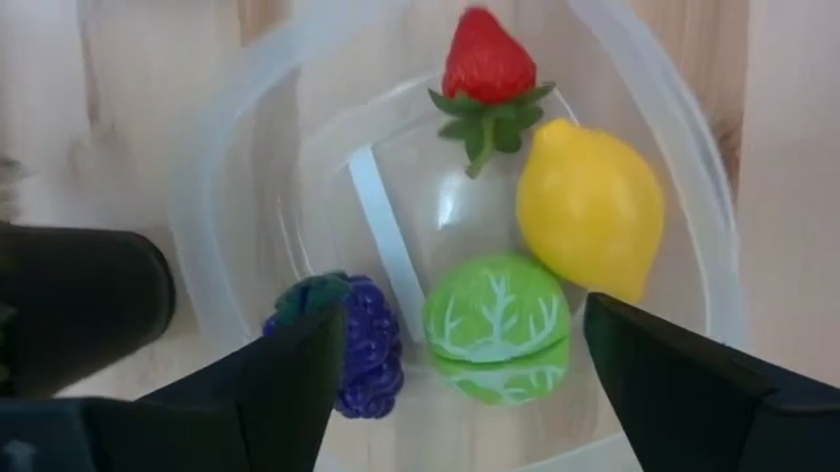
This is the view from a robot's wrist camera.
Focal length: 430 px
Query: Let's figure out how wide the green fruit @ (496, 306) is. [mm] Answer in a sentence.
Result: The real width of the green fruit @ (496, 306) is roughly 45mm.
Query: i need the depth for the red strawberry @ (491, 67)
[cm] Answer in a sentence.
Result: The z-distance from the camera to the red strawberry @ (491, 67) is 13.1cm.
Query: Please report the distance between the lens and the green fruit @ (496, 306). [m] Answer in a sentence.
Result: Seen from the camera, the green fruit @ (496, 306) lies at a depth of 0.126m.
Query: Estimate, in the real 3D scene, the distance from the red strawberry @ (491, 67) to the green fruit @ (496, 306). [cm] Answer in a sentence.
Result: The green fruit @ (496, 306) lies at a distance from the red strawberry @ (491, 67) of about 7.3cm.
